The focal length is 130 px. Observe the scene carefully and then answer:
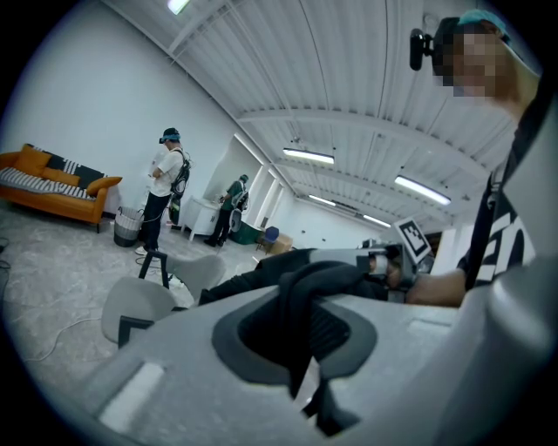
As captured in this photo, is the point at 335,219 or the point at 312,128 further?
the point at 335,219

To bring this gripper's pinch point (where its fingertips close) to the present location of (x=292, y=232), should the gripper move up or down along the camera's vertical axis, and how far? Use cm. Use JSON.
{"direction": "down", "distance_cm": 37.5}

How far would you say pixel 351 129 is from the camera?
1813mm

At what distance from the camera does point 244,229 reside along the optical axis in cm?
353.6

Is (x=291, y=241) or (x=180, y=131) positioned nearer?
(x=180, y=131)

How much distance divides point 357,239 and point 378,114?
3.881 m

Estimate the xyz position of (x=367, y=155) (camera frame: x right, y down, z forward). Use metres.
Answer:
(1.634, -1.307, 2.223)

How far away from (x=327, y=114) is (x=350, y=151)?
104.4 cm

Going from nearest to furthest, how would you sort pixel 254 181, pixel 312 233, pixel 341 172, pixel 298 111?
pixel 298 111 < pixel 341 172 < pixel 254 181 < pixel 312 233

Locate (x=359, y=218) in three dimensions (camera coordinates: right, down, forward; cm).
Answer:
(264.1, -9.6, 433.6)

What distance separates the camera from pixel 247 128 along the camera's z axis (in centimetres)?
272.3

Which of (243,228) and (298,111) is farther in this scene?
(243,228)

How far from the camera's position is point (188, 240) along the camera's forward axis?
7.174 feet

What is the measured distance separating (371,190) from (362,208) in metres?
1.363

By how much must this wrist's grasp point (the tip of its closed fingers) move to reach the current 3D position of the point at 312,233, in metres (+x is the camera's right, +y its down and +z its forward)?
(0.988, 0.423, 4.637)

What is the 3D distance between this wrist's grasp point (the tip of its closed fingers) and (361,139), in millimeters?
2701

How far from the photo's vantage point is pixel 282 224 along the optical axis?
4.962m

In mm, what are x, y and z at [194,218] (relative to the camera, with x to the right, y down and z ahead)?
(-1774, -53, 2291)

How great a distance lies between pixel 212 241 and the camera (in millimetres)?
2513

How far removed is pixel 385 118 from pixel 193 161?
3337 millimetres

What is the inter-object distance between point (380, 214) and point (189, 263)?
5.220 m

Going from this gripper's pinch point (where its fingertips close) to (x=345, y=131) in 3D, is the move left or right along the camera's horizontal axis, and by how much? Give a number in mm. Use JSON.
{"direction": "right", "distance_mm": 1047}

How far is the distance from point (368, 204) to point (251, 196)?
409.6 cm

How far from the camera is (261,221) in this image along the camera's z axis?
15.744 ft

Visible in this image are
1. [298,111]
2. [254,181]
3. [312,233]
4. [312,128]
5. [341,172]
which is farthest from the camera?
[312,233]

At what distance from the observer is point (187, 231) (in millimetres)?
2536

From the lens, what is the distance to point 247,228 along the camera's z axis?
140.36 inches
